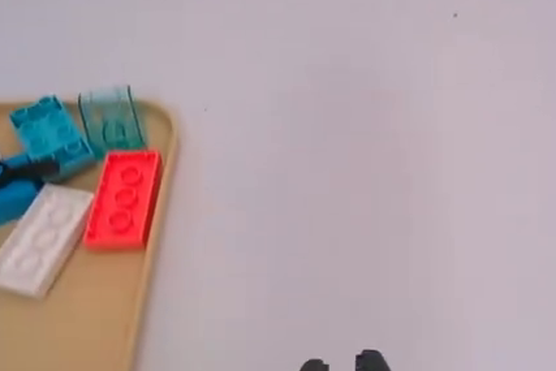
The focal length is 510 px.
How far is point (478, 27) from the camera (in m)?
0.409
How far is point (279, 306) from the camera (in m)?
0.270
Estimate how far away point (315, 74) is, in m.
0.375
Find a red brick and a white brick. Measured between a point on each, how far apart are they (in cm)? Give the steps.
Red brick: at (123, 199), depth ~ 29.3 cm
White brick: at (39, 241), depth ~ 27.5 cm
Difference across the image ~ 4.4 cm
Depth difference = 29.3 - 27.5 = 1.8 cm
Straight-line distance = sqrt(difference across the image**2 + depth difference**2) = sqrt(4.4**2 + 1.8**2) = 4.8 cm
